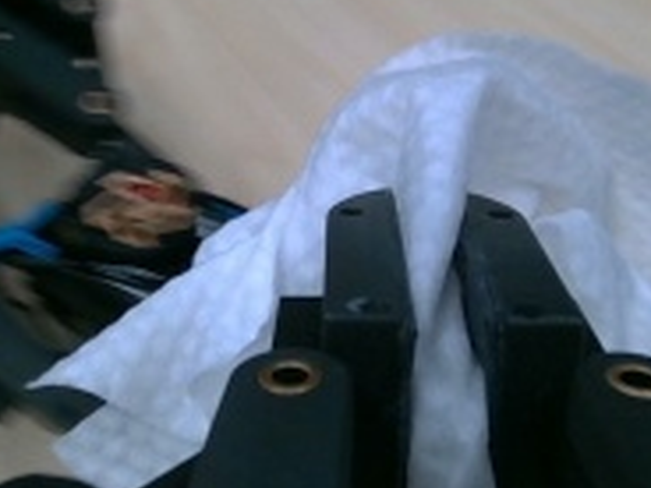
Question: The car at (122, 228) is less than 9.6 cm from camera, true? Reply YES or NO.
Answer: NO.

Question: Which one is more distant from the lens: the crumpled white wipe at (546, 182) or the spot at pixel (217, 61)?
Answer: The spot at pixel (217, 61).

Question: Check which of the spot at pixel (58, 263) and the spot at pixel (649, 15) is farther from the camera.
Answer: The spot at pixel (649, 15).

Question: From the camera, how far is the spot at pixel (454, 426)? A rough figure will do.
Answer: Around 8 cm.

